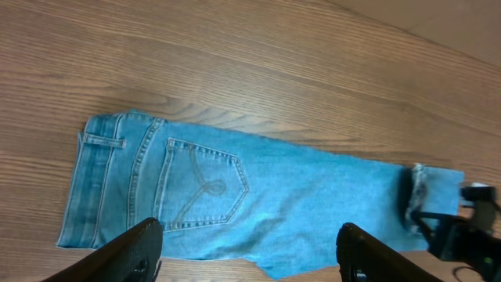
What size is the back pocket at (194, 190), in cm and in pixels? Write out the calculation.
Real size ≈ 13.9 cm
Endpoints: (159, 182), (241, 201)
Size in pixels = √((241 − 159)² + (201 − 182)²) = 84 px
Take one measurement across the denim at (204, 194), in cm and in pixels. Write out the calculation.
Real size ≈ 62.8 cm
Endpoints: (73, 175), (405, 224)
Size in pixels = √((405 − 73)² + (224 − 175)²) = 336 px
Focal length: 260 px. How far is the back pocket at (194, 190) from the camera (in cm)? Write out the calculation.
Depth = focal length × real size ÷ size in pixels = 260 × 13.9 ÷ 84 = 43.0 cm
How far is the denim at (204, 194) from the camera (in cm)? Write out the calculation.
Depth = focal length × real size ÷ size in pixels = 260 × 62.8 ÷ 336 = 48.6 cm
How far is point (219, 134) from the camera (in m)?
0.429
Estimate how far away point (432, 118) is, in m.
0.575
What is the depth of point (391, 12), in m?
0.501
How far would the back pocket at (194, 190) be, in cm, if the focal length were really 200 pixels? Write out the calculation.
Depth = focal length × real size ÷ size in pixels = 200 × 13.9 ÷ 84 = 33.1 cm
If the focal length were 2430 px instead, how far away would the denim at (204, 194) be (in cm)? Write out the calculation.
Depth = focal length × real size ÷ size in pixels = 2430 × 62.8 ÷ 336 = 454.2 cm
